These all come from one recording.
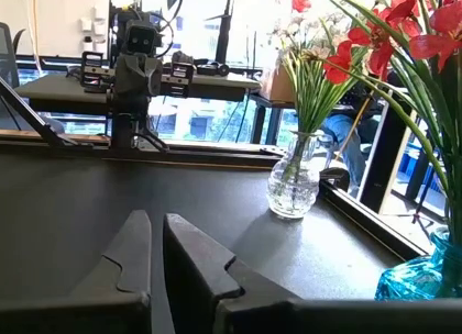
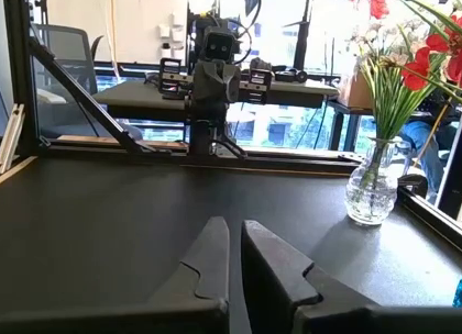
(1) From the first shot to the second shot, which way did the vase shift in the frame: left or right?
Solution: right
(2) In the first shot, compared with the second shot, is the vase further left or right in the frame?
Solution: left
